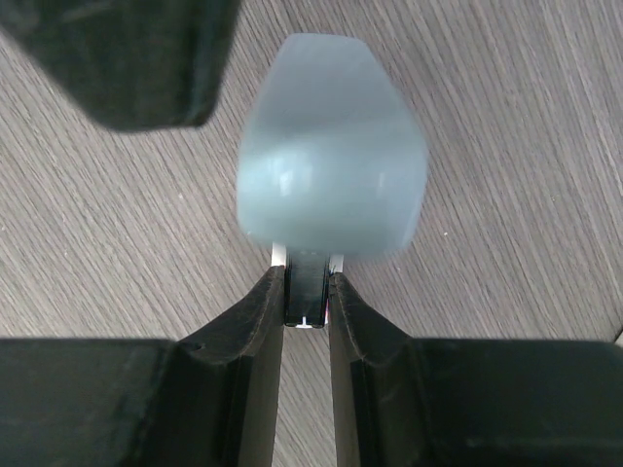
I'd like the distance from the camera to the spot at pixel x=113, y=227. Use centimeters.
Its depth is about 16.0 cm.

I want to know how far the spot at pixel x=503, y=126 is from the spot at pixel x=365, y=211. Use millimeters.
Close to 69 mm.

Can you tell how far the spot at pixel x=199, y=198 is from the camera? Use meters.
It's 0.160 m away.

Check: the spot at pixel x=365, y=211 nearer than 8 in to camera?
Yep.

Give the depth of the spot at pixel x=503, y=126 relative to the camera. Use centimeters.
16.1 cm or so.

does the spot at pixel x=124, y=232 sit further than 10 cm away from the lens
Yep.

